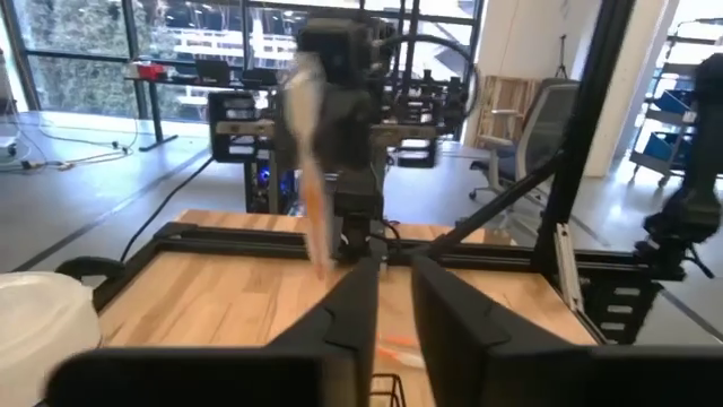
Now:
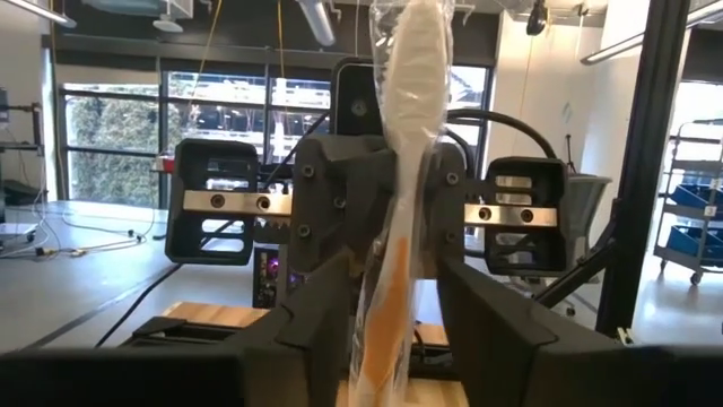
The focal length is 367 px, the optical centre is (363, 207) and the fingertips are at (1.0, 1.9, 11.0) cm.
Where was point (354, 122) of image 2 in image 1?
[331, 71]
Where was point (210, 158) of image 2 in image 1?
[225, 99]
